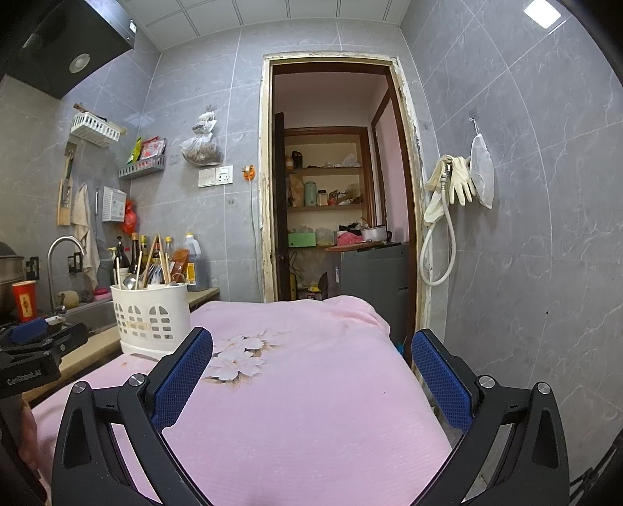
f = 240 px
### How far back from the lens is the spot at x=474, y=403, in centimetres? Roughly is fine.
5

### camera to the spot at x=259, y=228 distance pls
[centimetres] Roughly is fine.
101

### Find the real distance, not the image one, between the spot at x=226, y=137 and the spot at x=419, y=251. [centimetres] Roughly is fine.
106

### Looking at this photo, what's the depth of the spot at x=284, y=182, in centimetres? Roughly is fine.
195

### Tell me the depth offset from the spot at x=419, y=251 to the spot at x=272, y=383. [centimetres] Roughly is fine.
-75

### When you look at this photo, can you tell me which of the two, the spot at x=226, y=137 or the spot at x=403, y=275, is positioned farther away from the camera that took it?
spot at x=403, y=275

